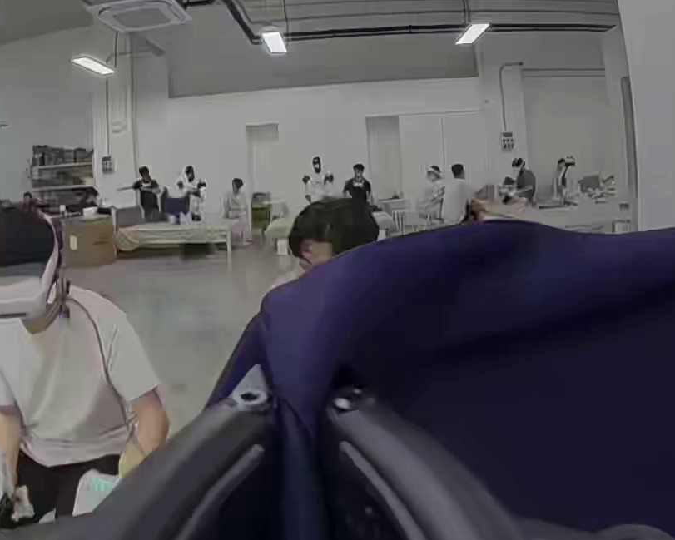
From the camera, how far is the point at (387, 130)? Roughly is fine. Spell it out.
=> seven hundred fifty-eight centimetres
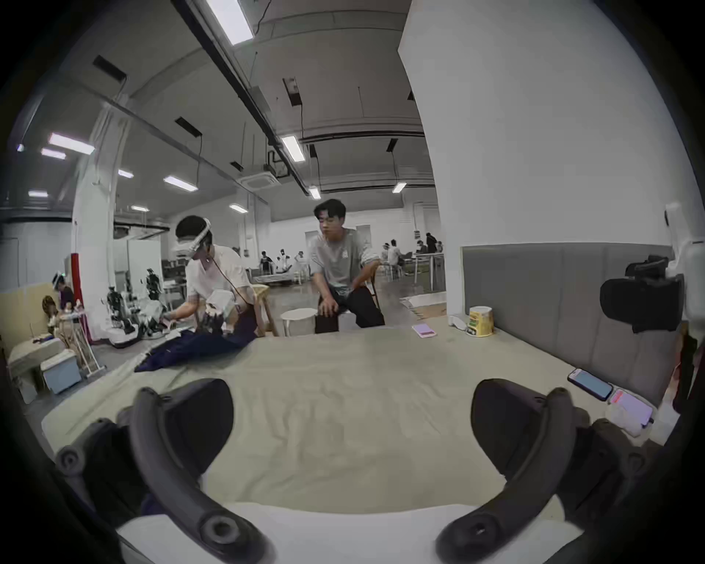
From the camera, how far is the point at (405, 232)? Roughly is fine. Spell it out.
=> seven hundred seventy-nine centimetres
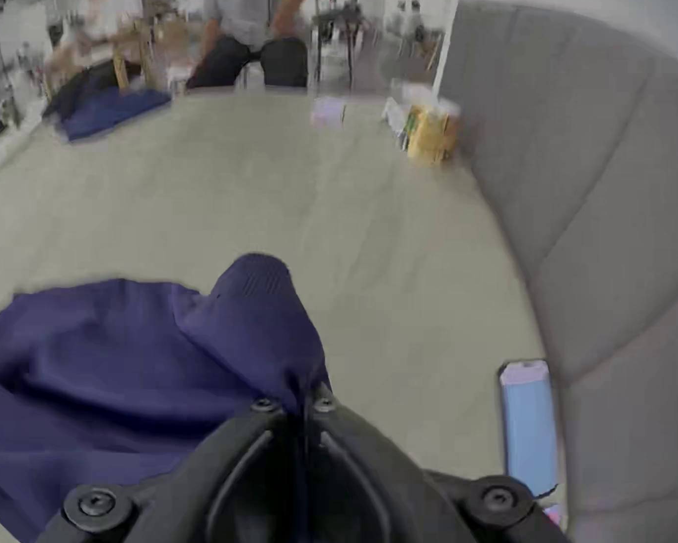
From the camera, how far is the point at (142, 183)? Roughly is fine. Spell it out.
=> forty centimetres
